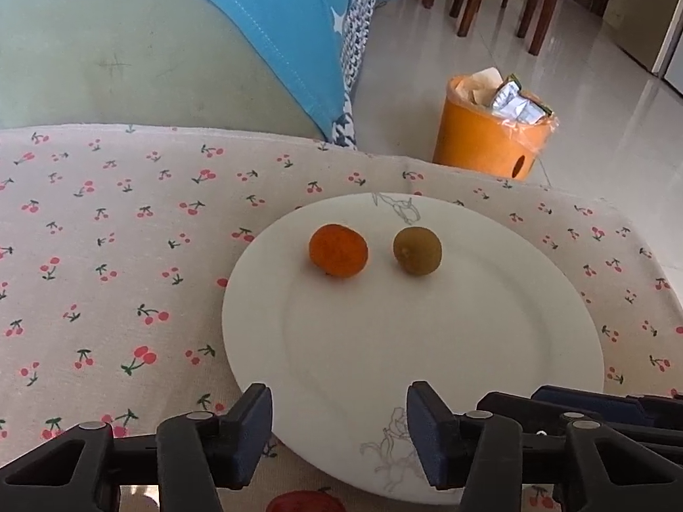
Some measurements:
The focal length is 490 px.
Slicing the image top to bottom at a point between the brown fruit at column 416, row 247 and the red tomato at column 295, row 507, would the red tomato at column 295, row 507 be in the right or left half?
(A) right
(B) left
(B) left
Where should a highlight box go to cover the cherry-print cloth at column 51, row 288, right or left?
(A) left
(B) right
(A) left
